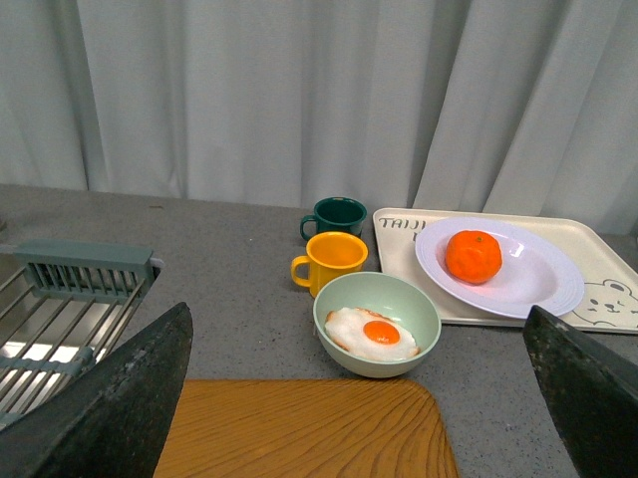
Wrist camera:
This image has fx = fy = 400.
**Question:** Check if the spot at (549, 68) is closer to camera than the spot at (41, 158). Format: JSON
**Answer:** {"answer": true}

**Question:** How far does the camera sit from the spot at (392, 252) in meters? Format: JSON
**Answer:** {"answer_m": 0.61}

**Question:** Which one is farther, camera-wise: the spot at (211, 101) or the spot at (177, 338)? Format: JSON
**Answer:** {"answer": "spot at (211, 101)"}

**Question:** I'd like the distance from the camera to the spot at (285, 195). Report lengths in meters. Format: JSON
**Answer:** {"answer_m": 0.71}

**Question:** Camera-to-spot at (584, 99) range in meters? Format: JSON
**Answer:** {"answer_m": 0.57}

**Question:** How far would I have to move to get from the spot at (41, 158) to the spot at (211, 101) in a straight line in meters? Format: JSON
**Answer:** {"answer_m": 0.35}

**Question:** Distance, the spot at (392, 252) to the spot at (584, 99) in meters? Format: JSON
**Answer:** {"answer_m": 0.36}

